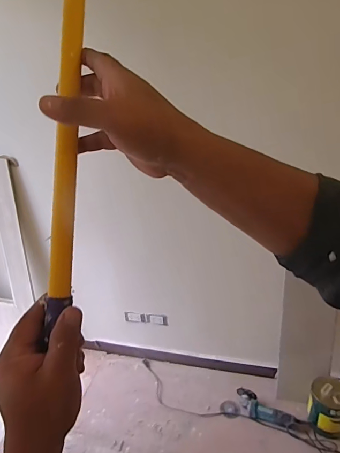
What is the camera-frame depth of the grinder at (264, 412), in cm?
162.3
